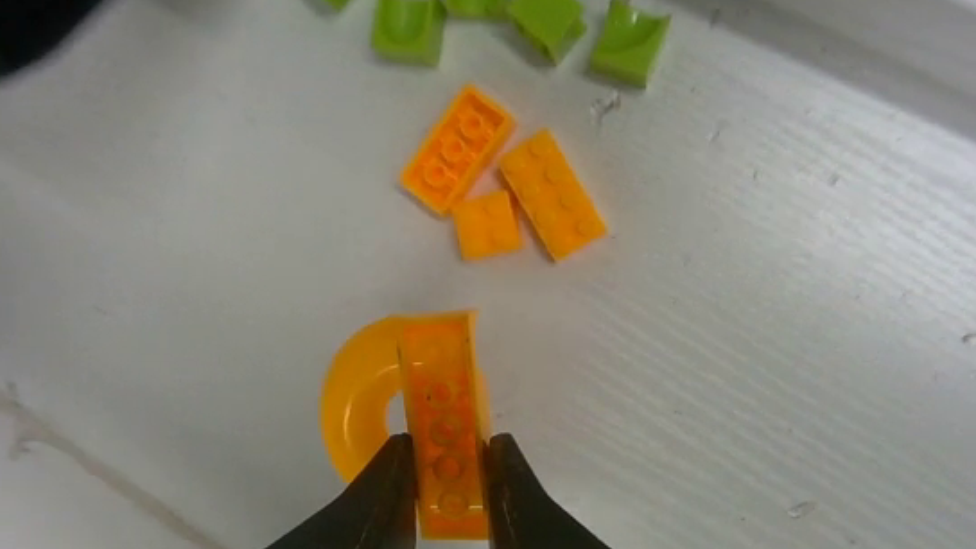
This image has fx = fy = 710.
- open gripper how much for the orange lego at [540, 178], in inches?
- 0.6 in
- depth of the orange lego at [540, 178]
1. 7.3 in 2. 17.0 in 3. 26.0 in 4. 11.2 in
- 1
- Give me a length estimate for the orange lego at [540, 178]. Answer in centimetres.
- 3.1 cm
